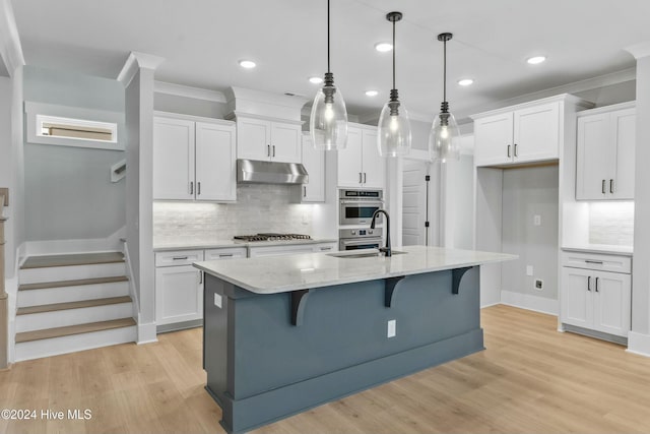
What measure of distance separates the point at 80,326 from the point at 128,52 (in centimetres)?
257

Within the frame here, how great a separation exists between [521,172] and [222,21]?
13.3 ft

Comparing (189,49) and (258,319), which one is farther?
(189,49)

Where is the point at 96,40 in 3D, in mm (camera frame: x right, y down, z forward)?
(-1924, -1491, 3410)

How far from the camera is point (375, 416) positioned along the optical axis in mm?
2496

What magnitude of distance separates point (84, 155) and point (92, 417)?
3880mm

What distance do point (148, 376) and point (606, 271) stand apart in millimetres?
4166

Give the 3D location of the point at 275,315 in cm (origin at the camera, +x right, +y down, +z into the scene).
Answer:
(-31, 61, 251)

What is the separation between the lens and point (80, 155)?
17.3ft

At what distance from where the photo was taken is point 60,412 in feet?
8.32

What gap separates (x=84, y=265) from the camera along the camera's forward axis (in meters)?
4.32

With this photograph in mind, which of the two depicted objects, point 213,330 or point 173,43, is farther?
point 173,43

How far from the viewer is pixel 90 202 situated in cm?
534

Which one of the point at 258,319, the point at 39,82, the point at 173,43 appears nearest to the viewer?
the point at 258,319

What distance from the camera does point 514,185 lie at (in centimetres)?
534

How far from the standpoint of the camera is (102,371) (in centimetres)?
317

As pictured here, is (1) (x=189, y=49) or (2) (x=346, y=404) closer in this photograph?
(2) (x=346, y=404)

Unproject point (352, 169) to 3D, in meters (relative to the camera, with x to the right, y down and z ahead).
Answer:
(0.38, -0.65, 5.50)

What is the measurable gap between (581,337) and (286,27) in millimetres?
4028

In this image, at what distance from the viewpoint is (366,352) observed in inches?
116

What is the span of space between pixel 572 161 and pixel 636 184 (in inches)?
28.9

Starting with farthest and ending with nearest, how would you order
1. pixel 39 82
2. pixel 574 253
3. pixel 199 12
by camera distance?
pixel 39 82 > pixel 574 253 > pixel 199 12

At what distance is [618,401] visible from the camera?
268cm
